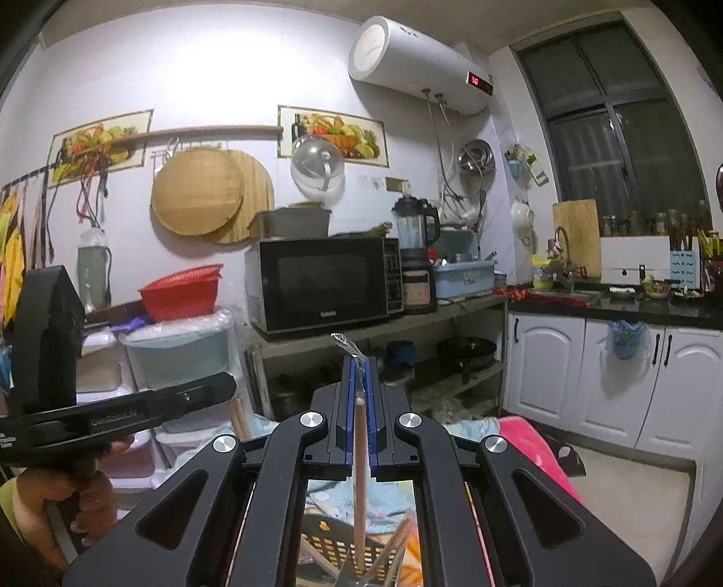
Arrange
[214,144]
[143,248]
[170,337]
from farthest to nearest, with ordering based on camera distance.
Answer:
[214,144] > [143,248] > [170,337]

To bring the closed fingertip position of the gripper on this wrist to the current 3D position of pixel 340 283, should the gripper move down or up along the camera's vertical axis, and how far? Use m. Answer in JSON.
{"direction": "up", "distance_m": 0.076}

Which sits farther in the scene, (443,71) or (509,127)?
(509,127)

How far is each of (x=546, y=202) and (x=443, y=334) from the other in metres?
1.129

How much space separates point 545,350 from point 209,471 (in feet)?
4.628

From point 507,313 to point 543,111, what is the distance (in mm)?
1561

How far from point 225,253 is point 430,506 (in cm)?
109.8

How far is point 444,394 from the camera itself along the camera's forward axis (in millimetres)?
1068

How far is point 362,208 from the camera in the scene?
4.171ft

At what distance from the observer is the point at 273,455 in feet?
0.206

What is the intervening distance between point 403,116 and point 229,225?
1.158 metres

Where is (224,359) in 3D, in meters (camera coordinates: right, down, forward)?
(-0.390, 0.183, 0.724)

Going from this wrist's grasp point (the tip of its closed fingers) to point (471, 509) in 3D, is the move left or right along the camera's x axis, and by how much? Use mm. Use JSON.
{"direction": "right", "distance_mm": 24}

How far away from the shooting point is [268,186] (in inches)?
40.40

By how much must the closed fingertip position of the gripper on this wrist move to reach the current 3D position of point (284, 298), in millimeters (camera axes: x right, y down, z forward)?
(-206, -32, 619)

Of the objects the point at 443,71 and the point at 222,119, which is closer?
the point at 222,119

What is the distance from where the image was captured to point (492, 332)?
1.358 m

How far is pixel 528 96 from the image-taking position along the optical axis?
4.277 ft

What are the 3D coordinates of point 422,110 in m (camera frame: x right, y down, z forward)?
(0.396, -1.168, 1.422)

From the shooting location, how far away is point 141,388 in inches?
23.74

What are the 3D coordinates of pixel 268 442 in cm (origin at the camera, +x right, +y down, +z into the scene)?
(-2.6, 4.2, 7.0)

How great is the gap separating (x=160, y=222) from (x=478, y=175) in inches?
66.09

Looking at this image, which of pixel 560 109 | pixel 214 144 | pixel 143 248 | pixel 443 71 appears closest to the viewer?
pixel 143 248

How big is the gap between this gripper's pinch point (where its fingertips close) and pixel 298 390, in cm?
96.9

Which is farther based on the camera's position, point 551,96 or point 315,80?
point 551,96

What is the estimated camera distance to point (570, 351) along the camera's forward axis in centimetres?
97.2

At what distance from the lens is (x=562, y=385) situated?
1.009 m
